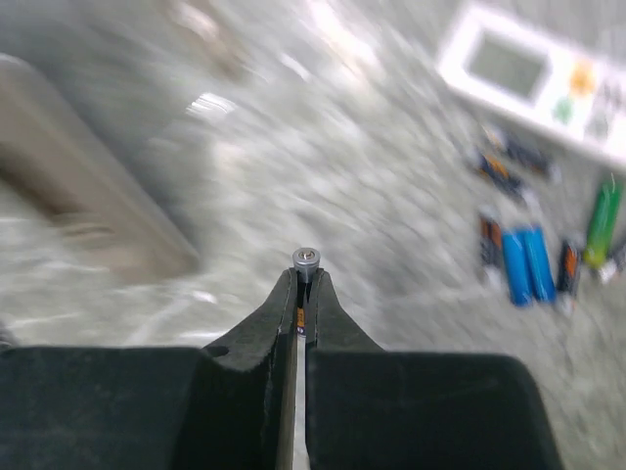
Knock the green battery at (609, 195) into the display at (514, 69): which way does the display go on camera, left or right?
left
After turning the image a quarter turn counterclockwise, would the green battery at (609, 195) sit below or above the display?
above
